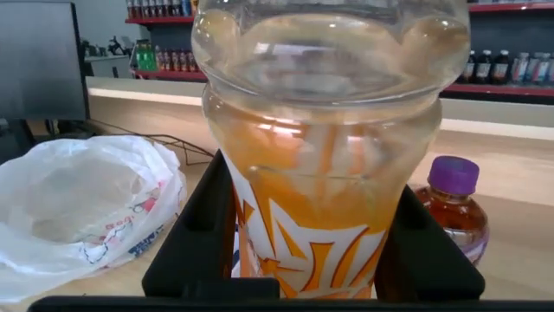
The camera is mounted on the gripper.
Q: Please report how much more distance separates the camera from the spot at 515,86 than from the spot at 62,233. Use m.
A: 1.06
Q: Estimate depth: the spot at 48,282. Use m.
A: 0.37
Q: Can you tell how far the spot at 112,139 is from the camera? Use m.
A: 0.57
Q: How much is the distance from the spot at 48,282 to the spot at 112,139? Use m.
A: 0.29
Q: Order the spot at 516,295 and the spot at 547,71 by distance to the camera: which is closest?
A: spot at 516,295
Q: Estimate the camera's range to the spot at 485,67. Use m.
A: 1.59
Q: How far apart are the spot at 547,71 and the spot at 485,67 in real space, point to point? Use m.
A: 0.28
